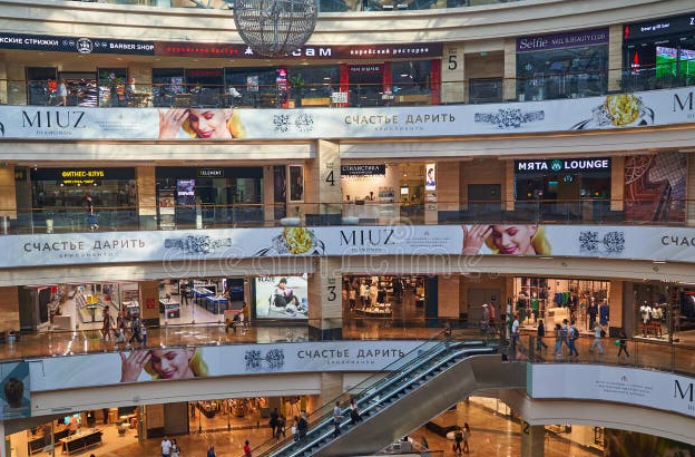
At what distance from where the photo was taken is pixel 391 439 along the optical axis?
22799mm

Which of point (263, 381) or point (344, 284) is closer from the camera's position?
point (263, 381)

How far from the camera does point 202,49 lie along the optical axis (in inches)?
1102

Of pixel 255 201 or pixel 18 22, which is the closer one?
pixel 18 22

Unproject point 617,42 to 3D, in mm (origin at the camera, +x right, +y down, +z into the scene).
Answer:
(9901, -6795, 26699)

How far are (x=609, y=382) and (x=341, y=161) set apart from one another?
530 inches

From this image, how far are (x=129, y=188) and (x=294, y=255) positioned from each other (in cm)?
839

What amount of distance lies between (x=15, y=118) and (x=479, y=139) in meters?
16.7

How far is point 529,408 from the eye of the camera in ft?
77.6

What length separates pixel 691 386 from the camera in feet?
68.2

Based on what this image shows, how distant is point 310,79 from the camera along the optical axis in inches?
1219

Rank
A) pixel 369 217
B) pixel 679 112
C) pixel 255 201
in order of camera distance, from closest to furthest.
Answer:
1. pixel 679 112
2. pixel 369 217
3. pixel 255 201

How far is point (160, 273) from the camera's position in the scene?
85.9 ft

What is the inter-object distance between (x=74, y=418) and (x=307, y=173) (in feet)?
43.5

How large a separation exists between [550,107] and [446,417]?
1277 centimetres

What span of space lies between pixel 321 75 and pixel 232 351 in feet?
41.2

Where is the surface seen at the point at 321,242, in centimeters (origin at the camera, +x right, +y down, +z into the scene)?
(-98, 53, 2684)

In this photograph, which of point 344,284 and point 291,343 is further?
point 344,284

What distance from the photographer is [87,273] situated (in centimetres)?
2551

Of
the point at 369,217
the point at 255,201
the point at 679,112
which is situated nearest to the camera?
the point at 679,112

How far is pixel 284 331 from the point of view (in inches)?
1077

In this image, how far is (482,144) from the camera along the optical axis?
27.4 m

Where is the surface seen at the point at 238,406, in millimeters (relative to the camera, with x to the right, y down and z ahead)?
(-4688, 7669, 30638)
